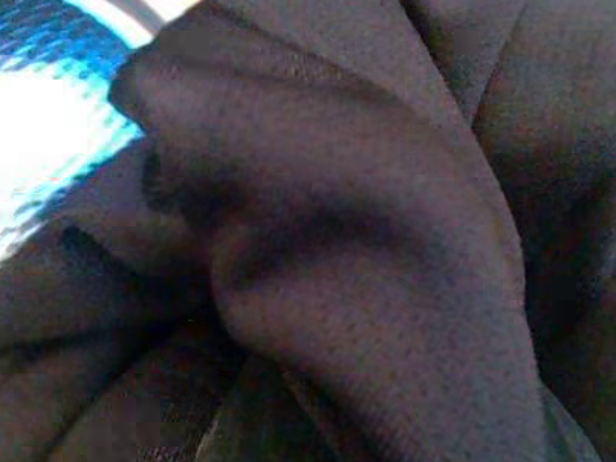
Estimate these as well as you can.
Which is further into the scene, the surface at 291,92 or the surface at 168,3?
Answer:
the surface at 168,3
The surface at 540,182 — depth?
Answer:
81 mm
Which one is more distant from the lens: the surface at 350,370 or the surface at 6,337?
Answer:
the surface at 6,337
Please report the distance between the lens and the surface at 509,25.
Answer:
79 mm
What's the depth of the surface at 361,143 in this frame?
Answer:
56 mm
